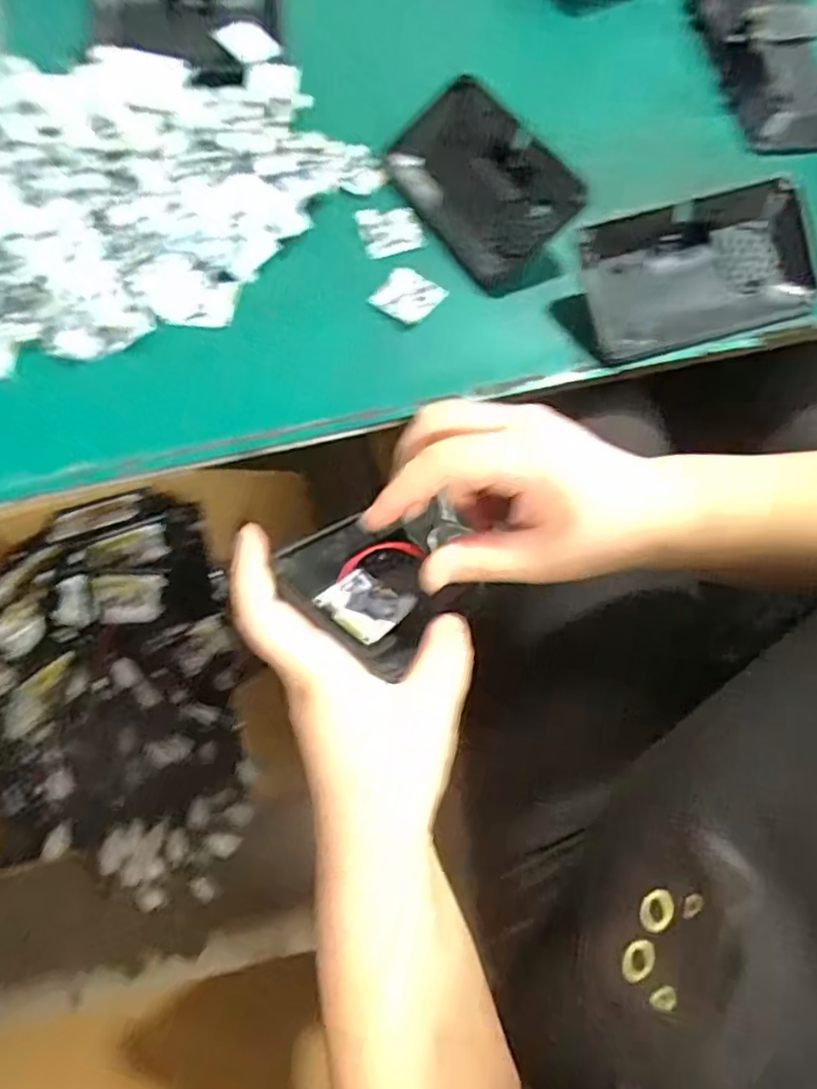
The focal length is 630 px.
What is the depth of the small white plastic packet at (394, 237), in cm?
44.0
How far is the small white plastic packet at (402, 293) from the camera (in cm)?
41.8
